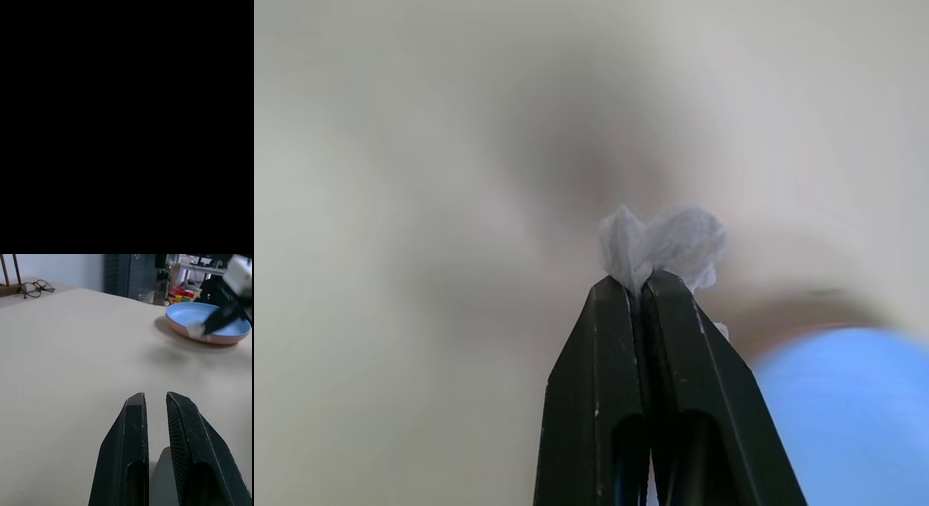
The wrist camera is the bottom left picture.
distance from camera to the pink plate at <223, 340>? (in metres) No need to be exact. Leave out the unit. 0.41
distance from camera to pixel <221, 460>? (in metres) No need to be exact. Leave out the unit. 0.06
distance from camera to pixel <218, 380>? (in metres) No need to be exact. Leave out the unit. 0.31
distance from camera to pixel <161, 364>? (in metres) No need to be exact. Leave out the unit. 0.33
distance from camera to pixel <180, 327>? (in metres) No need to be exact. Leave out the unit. 0.42
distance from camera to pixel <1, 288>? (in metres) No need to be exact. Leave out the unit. 0.55
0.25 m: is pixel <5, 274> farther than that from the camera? yes
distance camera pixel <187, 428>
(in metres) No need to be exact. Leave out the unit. 0.07
